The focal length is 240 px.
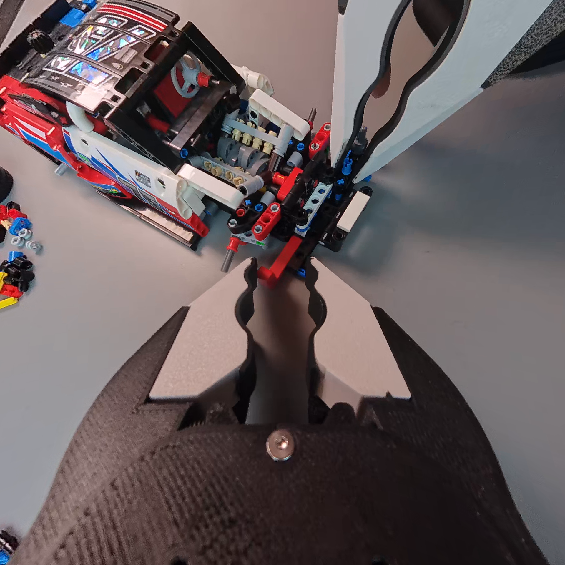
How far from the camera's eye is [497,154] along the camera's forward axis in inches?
6.28

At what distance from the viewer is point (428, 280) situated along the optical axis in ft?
0.472

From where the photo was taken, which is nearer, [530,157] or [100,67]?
[100,67]

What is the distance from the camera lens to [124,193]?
0.572 ft

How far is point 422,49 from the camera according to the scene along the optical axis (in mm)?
190

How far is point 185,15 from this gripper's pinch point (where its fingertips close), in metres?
0.281

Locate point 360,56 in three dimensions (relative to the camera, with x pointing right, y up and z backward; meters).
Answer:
(0.033, 0.094, -0.099)

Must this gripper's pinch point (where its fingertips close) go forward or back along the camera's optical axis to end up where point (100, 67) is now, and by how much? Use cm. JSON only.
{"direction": "back", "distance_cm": 3.1}

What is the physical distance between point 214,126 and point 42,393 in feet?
0.663

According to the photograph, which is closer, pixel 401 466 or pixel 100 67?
pixel 401 466

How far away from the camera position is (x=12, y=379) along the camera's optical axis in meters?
0.158

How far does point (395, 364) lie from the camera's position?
0.236 feet

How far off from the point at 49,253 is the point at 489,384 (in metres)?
0.303

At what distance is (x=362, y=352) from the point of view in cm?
7.6

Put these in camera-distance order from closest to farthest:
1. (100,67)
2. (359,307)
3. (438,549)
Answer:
(438,549)
(359,307)
(100,67)

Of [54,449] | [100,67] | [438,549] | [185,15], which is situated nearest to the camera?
[438,549]

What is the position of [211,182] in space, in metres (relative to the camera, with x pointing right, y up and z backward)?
(-0.037, 0.053, -0.124)

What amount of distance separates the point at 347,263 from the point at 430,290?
0.051 metres

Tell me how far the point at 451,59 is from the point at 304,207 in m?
0.084

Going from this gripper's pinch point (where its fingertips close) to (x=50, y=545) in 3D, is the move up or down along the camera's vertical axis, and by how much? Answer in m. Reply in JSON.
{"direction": "down", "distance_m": 0.059}

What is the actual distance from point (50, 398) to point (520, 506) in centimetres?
26.6

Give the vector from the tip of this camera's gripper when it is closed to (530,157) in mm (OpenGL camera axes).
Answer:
(163, 67, -3)

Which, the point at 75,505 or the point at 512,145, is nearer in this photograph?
the point at 75,505

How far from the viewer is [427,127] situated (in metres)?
0.111

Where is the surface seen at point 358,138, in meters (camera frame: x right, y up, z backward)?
(0.043, 0.083, -0.135)

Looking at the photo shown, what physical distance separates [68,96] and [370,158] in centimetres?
15.5

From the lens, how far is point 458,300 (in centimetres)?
13.9
